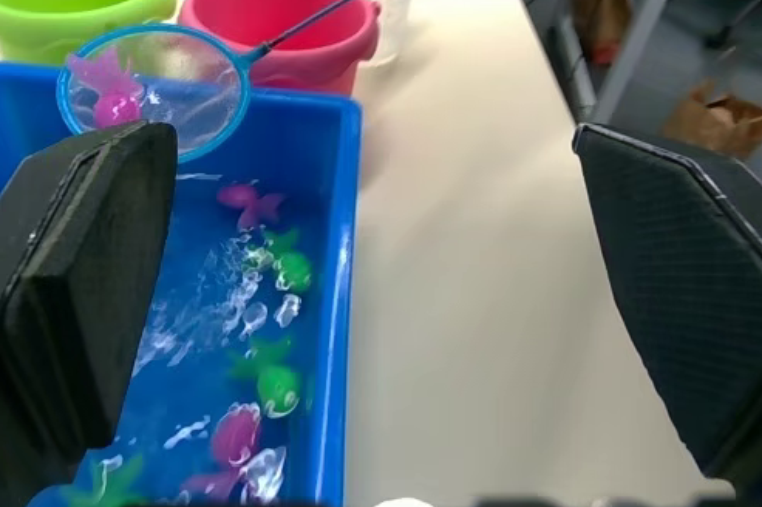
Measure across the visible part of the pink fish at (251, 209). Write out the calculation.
Physical span ≈ 3.1 cm
Edge pixels: (219, 200), (276, 216)
Span in pixels = √((276 - 219)² + (216 - 200)²) = 59 px
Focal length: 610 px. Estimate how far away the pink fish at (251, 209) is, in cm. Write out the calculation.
Depth = focal length · physical span / span in pixels = 610 · 3.1 / 59 = 32.1 cm
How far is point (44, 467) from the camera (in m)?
0.063
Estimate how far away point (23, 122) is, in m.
0.304
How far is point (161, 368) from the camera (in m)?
0.236
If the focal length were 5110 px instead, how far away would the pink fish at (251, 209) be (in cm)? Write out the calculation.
Depth = focal length · physical span / span in pixels = 5110 · 3.1 / 59 = 268.5 cm
